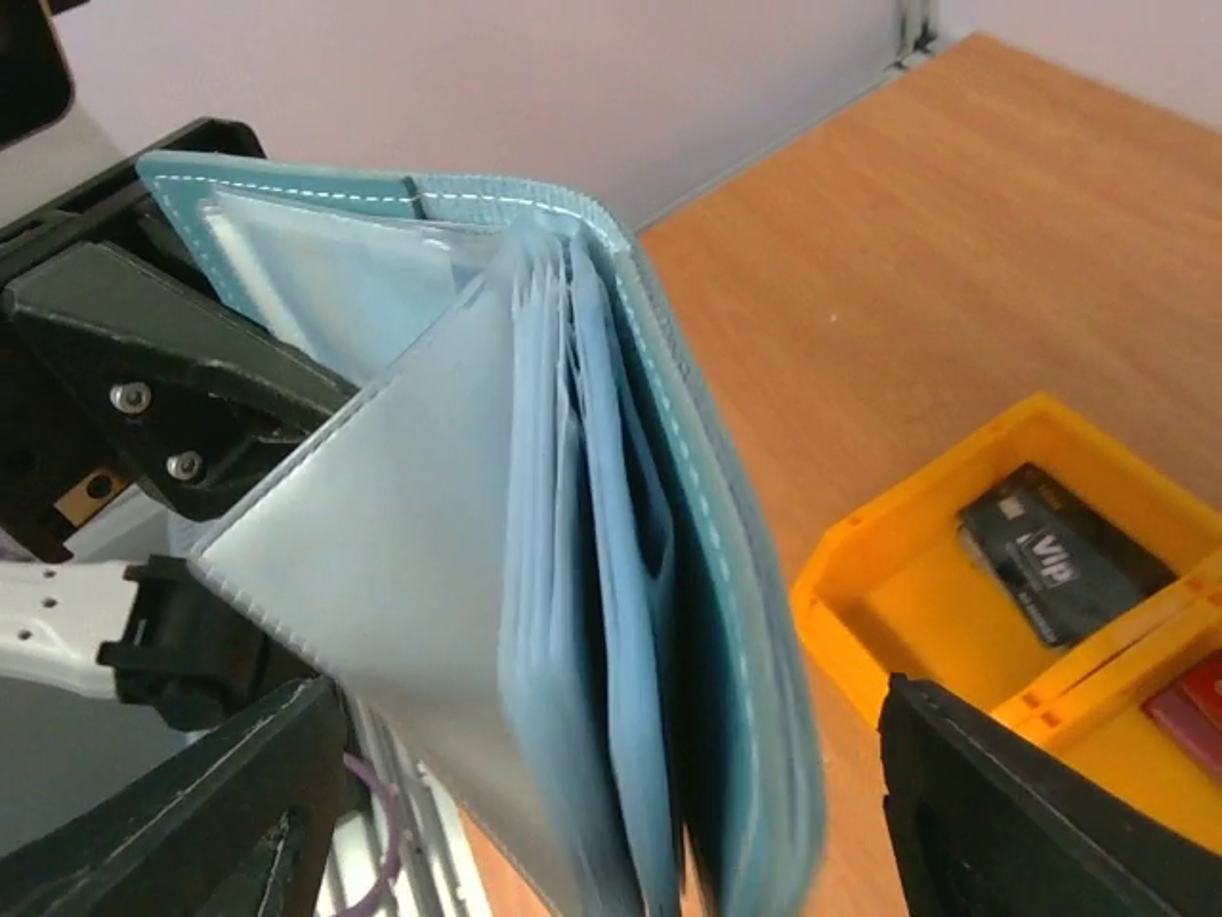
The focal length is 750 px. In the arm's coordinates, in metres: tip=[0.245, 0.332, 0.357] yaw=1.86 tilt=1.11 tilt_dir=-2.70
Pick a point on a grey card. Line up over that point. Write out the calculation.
Grey card: pixel (1064, 551)
Going straight down, the gripper lands: below the image
Gap right in the image: about 0.153 m
Gap up in the image: about 0.160 m
Image right, in the arm's axes = (cos(yaw), sin(yaw)) = (cos(1.86), sin(1.86)) = (-0.285, 0.958)
Image up, in the arm's axes = (-sin(yaw), cos(yaw)) = (-0.958, -0.285)
Move = gap right * image right + gap up * image up = 0.153 * (-0.285, 0.958) + 0.160 * (-0.958, -0.285) = (-0.197, 0.101) m
New position = tip + move = (0.245, 0.332) + (-0.197, 0.101) = (0.048, 0.433) m
Length of the move = sqrt((-0.197)^2 + 0.101^2) = 0.221 m
Lined up before moving (within 0.02 m)? 0.221 >= 0.02, so no
